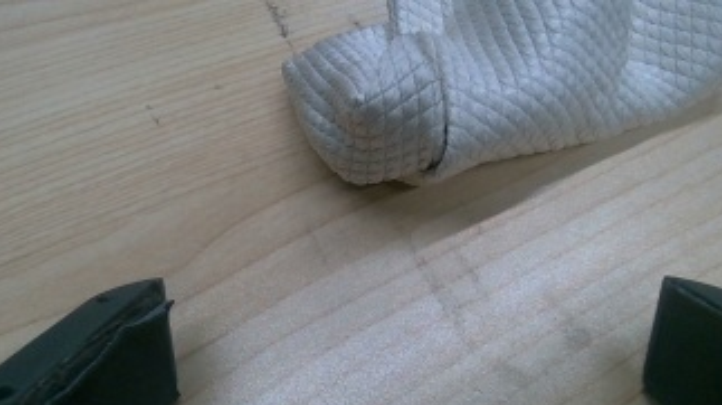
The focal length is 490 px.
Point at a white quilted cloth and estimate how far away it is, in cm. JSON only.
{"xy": [445, 90], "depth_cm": 9.7}
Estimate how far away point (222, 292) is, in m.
0.107
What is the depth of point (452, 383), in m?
0.097
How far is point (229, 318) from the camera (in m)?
0.104
